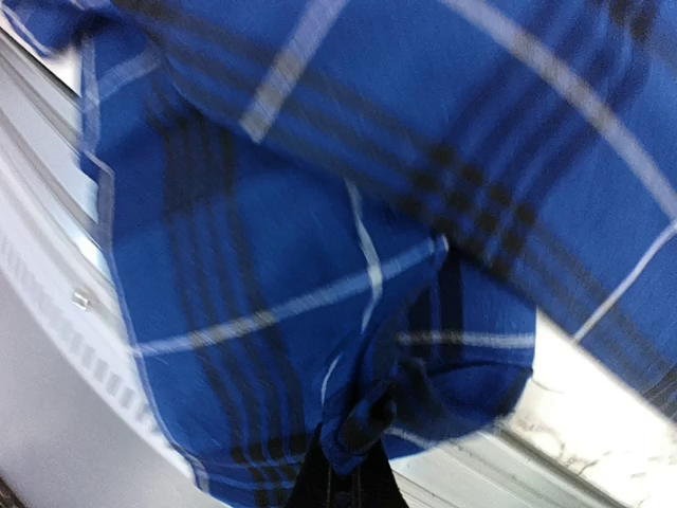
Operator: Depth of the spot at pixel (560,337) from the viewer? Give it in centimeters.
Robot: 11.1 centimetres.
Operator: Would you say the spot at pixel (456,246) lies more than 21 centimetres from where the camera is?
Robot: No.
Operator: For this image, determine the depth of the spot at pixel (286,87). Give it in centimeters.
Robot: 9.4 centimetres.
Operator: Tell which is farther away: the spot at pixel (597,33) or the spot at pixel (113,75).
Robot: The spot at pixel (113,75).
Operator: How far does the spot at pixel (601,411) lie from the point of view of this shot? Give it in centimeters.
Robot: 10.9 centimetres.
Operator: Can you tell how far the spot at pixel (221,247) is from the camera? Give it in centimeters.
Robot: 11.3 centimetres.
